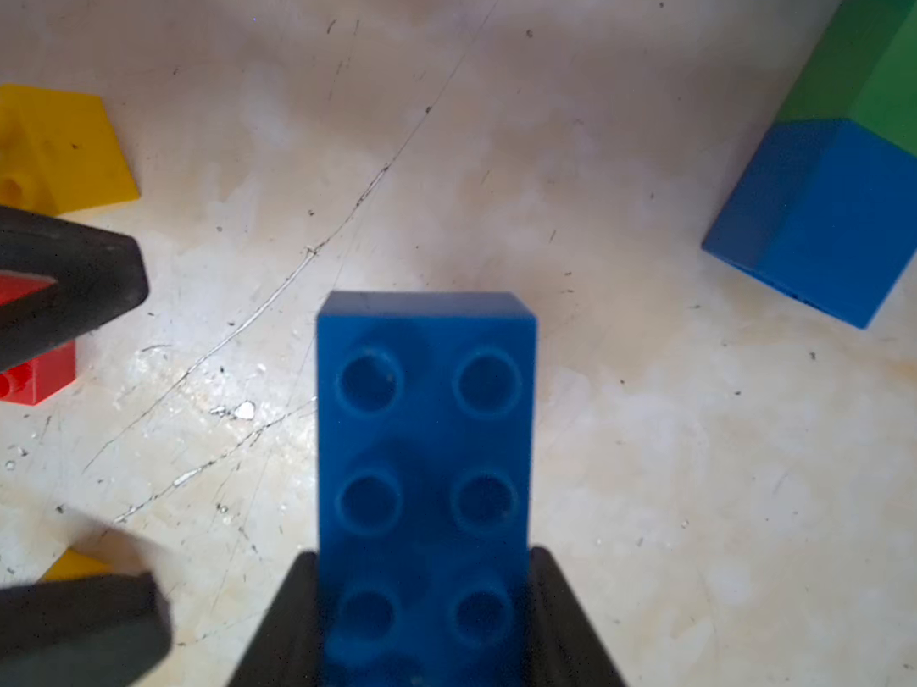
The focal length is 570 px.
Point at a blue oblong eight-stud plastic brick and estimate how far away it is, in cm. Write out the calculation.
Position in the image: (424, 359)
Opposite edges: (319, 520), (527, 522)
Span in the image = sqrt((527 - 319)^2 + (522 - 520)^2) = 208 px
True span ≈ 3.0 cm
Depth = focal length * true span / span in the image = 570 * 3.0 / 208 = 8.2 cm
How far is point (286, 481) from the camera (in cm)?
19.5
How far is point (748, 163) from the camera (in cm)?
16.6
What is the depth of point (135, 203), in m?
0.181
